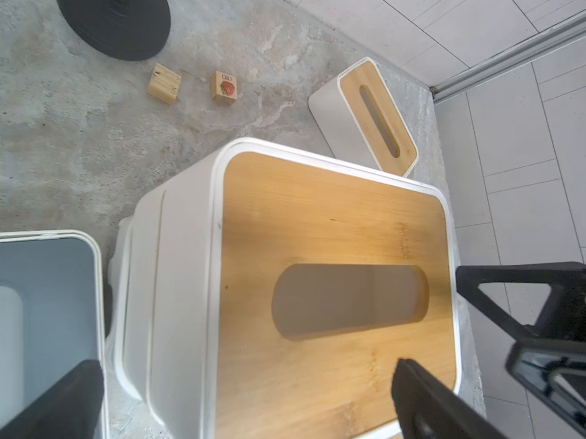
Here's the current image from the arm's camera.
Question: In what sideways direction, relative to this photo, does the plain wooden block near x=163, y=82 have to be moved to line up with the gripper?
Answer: right

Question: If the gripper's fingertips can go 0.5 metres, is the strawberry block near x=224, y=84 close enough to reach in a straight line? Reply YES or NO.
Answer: YES

